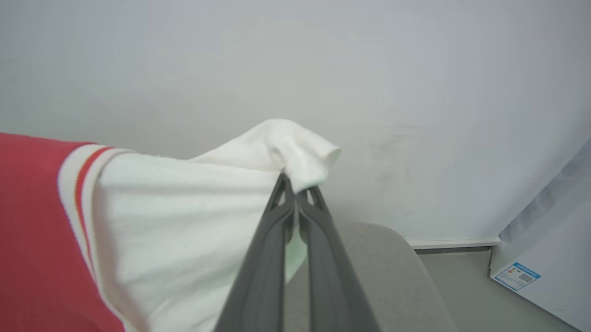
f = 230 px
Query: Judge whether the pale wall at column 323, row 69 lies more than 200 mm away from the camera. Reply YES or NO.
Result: YES
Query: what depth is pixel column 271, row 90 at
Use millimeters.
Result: around 418 mm
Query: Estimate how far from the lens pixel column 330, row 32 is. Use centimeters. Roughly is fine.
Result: around 37 cm
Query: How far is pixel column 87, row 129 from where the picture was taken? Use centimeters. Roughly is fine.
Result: around 43 cm
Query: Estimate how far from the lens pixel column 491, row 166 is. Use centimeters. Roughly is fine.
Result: around 57 cm
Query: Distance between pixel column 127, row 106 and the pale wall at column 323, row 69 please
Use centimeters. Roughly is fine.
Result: around 37 cm
